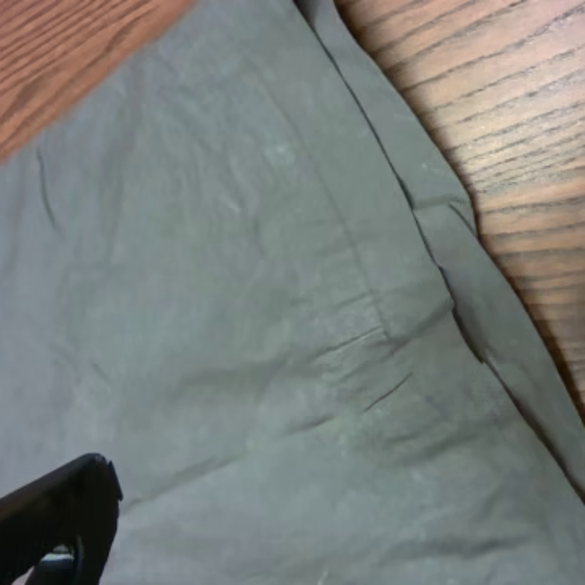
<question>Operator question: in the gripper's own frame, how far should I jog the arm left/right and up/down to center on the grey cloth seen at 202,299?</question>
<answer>left 3.3 inches / down 1.8 inches</answer>
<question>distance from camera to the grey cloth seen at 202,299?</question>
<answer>10.6 inches</answer>
